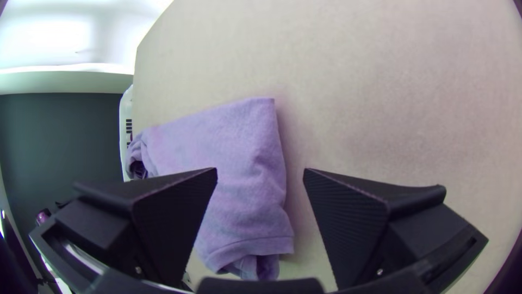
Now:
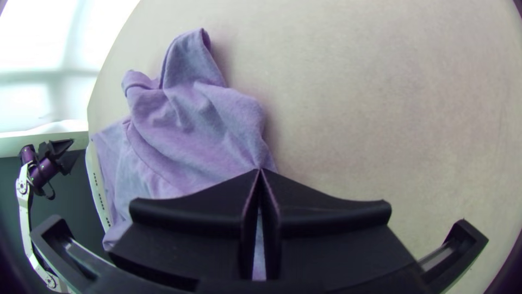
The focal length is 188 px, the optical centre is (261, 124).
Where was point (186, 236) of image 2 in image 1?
on the gripper
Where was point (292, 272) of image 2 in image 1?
on the gripper
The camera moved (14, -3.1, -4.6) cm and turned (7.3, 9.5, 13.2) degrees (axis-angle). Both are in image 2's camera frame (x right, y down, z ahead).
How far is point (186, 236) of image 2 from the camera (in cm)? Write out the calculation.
Same point in image 1: it moves with the camera, so can't triangulate
Estimated depth ≈ 3.6 cm
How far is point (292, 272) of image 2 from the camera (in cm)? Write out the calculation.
Same point in image 1: it moves with the camera, so can't triangulate
Estimated depth ≈ 2.8 cm
